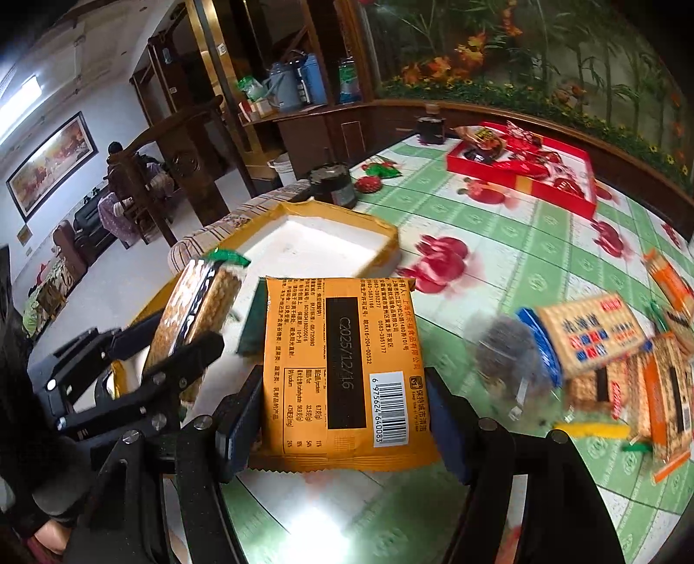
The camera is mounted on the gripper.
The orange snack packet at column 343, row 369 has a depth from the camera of 106 millimetres.
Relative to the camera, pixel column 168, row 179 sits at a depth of 2502 millimetres.
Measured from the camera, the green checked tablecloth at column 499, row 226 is 273 millimetres away.
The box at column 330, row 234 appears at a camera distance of 308 millimetres.
